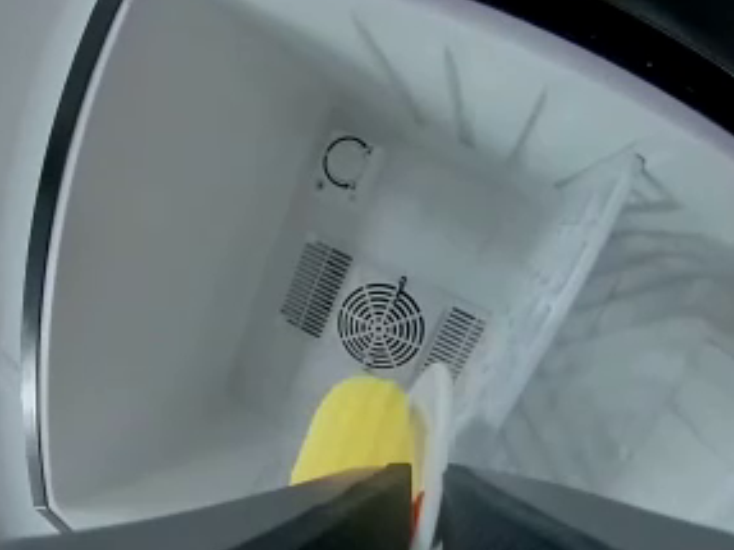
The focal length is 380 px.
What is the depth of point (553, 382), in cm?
34.0
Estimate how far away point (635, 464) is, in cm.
28.8
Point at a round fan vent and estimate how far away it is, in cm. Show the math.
Pixel: (379, 318)
Opposite edges: (338, 323), (423, 323)
Size in pixels = 423 - 338 = 85 px
Physical size ≈ 7.8 cm
Depth = focal length × physical size / size in pixels = 380 × 7.8 / 85 = 34.9 cm
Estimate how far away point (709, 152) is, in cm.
11.4
